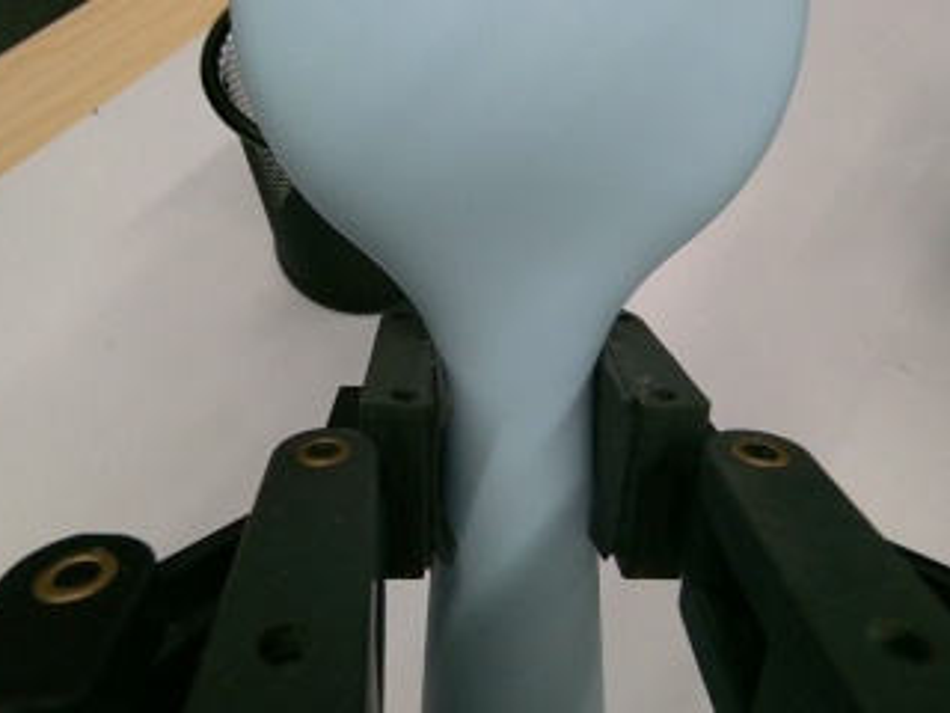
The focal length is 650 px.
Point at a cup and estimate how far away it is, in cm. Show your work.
Location: (283, 224)
Edge pixels: (202, 58), (360, 313)
Size in the image = √((360 − 202)² + (313 − 58)²) = 300 px
Actual size ≈ 11.0 cm
Distance = focal length × actual size ÷ size in the image = 650 × 11.0 ÷ 300 = 23.8 cm
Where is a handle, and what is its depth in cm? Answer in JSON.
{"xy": [518, 506], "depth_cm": 8.6}
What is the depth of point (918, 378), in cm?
27.3
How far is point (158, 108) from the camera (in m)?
0.323
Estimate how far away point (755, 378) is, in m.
0.270
